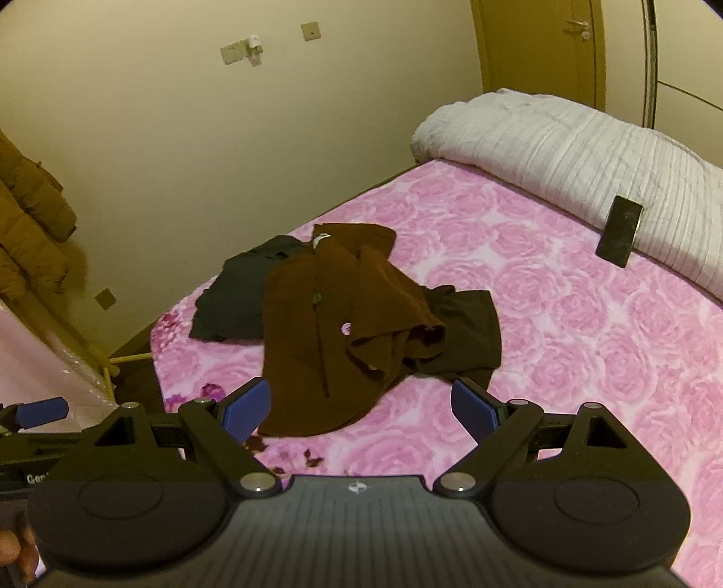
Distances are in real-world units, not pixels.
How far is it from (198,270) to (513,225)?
4.579ft

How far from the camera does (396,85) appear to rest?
60.64 inches

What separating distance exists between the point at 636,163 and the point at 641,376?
54.3 centimetres

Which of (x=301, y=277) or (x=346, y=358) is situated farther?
(x=301, y=277)

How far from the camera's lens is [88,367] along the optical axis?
1055 mm

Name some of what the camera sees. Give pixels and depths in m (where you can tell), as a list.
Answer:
- brown padded coat [27,225]
- wooden door [542,49]: 1.329 m
- plain cream wall [180,135]: 1.131 m

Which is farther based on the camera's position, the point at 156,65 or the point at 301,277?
the point at 156,65

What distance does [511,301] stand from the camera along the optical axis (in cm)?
55.8

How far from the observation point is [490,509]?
50 millimetres

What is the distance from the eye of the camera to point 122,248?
121.6 centimetres

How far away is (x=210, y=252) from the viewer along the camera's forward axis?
150.0 cm

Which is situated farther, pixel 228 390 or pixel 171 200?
pixel 171 200

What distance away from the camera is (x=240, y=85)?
1.15 metres

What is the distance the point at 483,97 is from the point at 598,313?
0.88 meters

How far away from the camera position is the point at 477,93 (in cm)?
184.4

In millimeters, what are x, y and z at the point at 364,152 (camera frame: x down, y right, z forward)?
(-851, 11, 1678)

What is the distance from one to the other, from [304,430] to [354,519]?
42.9 cm

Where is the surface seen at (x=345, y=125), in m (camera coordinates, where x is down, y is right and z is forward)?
(-0.940, -0.090, 1.532)
